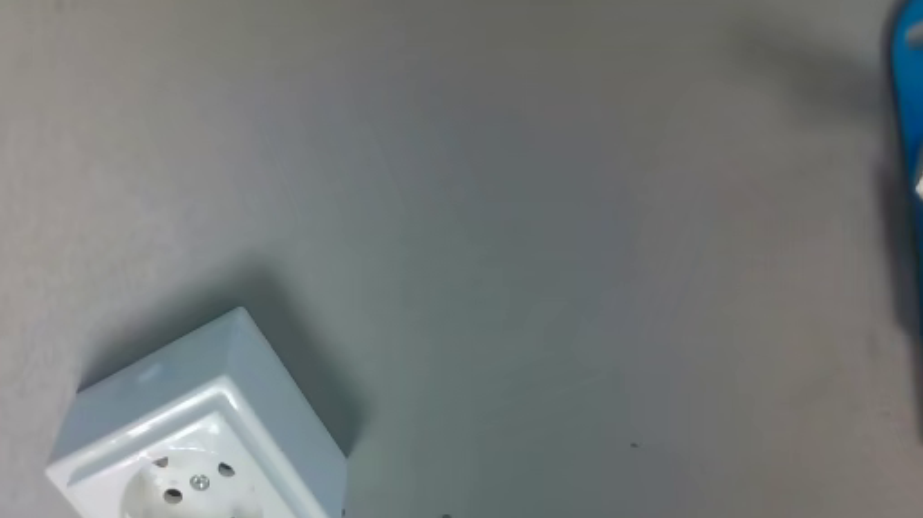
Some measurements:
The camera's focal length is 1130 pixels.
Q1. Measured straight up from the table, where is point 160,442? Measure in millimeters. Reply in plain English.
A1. Measured up from the table, point 160,442 is at 46 millimeters.

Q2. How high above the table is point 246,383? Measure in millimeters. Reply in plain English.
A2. Point 246,383 is 36 millimeters above the table.

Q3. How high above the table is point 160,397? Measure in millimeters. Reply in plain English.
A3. Measured up from the table, point 160,397 is at 34 millimeters.

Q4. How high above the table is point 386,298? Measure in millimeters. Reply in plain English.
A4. Point 386,298 is 0 millimeters above the table.

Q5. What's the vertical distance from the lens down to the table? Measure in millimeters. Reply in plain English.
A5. The camera is 305 millimeters above the table.

